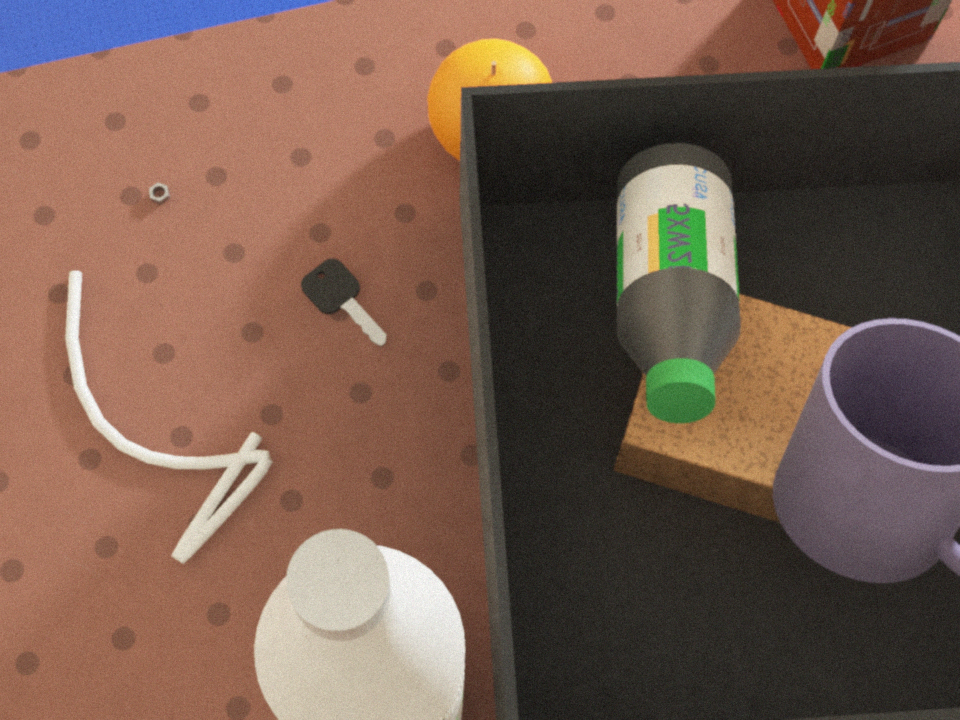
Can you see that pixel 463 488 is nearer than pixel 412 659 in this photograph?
No

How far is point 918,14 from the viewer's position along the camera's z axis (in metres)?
0.83

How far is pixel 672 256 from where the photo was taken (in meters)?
0.69

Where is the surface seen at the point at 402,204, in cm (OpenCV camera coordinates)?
(-4.1, -8.3, 82.4)

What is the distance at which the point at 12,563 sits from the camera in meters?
0.75

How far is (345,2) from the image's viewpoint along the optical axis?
867mm

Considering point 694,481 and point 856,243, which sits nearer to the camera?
point 694,481

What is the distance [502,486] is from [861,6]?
307 millimetres

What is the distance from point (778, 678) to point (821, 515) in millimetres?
118

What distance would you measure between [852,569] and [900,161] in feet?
0.81

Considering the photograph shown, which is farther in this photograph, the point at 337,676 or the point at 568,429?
the point at 568,429

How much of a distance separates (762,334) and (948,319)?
0.402ft

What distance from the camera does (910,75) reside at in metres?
0.72

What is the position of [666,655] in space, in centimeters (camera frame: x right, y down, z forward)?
(9.0, 14.2, 74.0)

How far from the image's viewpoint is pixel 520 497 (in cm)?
76.6

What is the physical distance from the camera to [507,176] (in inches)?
31.13

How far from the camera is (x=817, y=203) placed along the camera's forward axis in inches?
32.49
